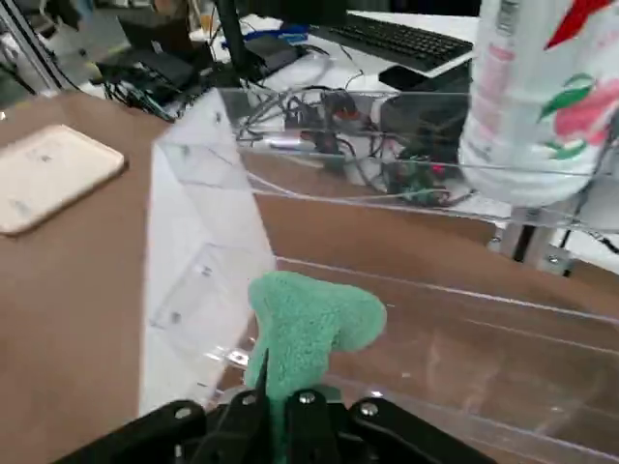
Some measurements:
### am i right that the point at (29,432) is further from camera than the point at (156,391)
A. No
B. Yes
B

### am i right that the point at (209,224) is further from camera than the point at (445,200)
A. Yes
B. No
A

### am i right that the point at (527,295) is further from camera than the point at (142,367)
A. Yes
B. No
A

